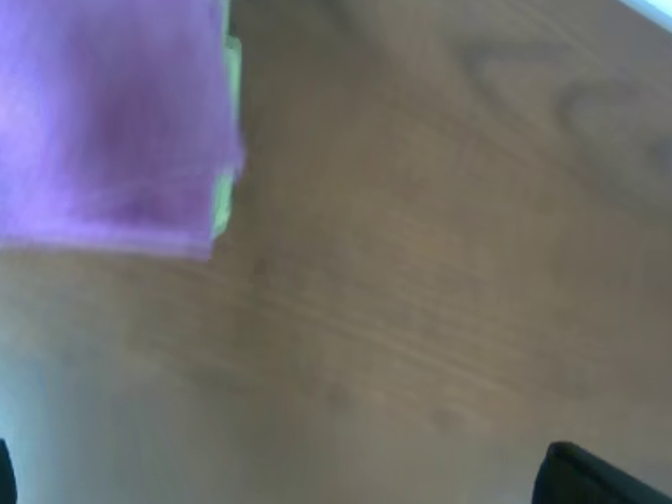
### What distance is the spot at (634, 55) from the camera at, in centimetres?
Estimated at 48.2 cm.

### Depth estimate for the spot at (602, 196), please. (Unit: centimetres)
About 46.8 cm from the camera.

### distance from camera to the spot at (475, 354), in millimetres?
The camera is 414 mm from the spot at (475, 354).

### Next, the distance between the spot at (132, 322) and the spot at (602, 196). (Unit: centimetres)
Approximately 36.8 cm.

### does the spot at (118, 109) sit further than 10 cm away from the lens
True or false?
True.

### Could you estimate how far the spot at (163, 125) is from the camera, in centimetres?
Close to 24.2 cm.

